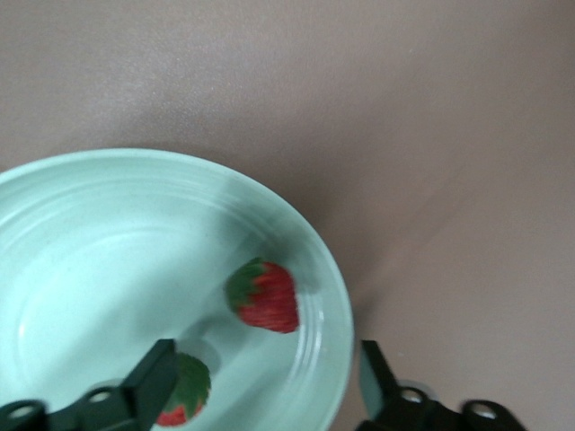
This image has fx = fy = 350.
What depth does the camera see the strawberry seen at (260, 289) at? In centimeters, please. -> 15.8 cm
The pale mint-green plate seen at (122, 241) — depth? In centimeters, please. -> 16.2 cm
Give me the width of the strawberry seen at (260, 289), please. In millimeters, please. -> 32 mm
